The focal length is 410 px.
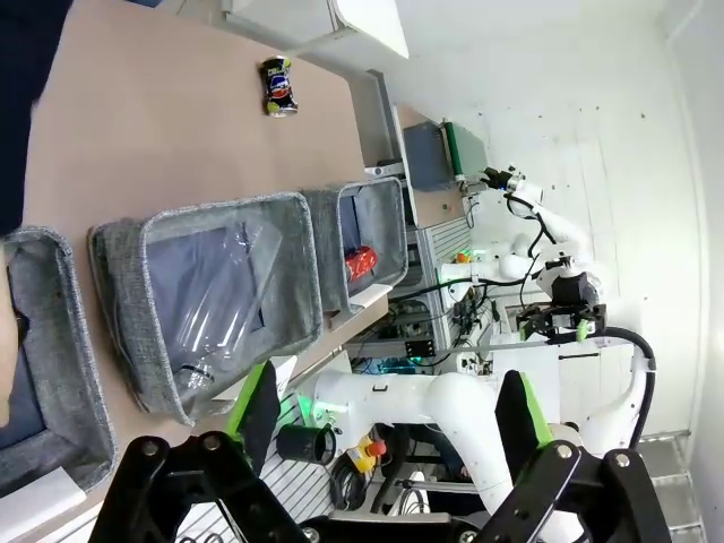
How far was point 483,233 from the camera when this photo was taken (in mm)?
1978

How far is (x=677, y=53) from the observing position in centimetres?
147.5

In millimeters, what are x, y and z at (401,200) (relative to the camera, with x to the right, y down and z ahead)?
(59, -177, 772)

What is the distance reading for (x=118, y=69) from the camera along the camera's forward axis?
349 mm

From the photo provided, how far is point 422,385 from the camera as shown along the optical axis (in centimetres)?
76.5

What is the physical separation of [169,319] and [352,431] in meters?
0.498

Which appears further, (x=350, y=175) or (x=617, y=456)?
(x=350, y=175)

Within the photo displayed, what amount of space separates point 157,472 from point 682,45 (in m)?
2.525

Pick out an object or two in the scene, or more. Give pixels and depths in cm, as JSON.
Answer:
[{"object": "red can", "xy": [360, 264], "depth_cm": 75.2}, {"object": "basket", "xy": [390, 208], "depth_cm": 79.7}, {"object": "dark can", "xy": [277, 86], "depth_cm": 56.6}]

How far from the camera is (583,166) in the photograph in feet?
6.362

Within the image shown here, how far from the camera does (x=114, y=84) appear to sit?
0.348m

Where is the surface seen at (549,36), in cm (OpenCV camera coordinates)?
(95.7, -136.8, 174.2)

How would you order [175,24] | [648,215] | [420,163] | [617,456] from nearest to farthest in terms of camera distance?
[617,456] < [175,24] < [420,163] < [648,215]

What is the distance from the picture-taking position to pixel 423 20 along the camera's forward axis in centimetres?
178.1

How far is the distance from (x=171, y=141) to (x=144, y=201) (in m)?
0.086

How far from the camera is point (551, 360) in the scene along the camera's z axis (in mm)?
1382

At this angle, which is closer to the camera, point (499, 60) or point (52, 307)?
point (52, 307)

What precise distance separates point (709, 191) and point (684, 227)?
0.269 meters
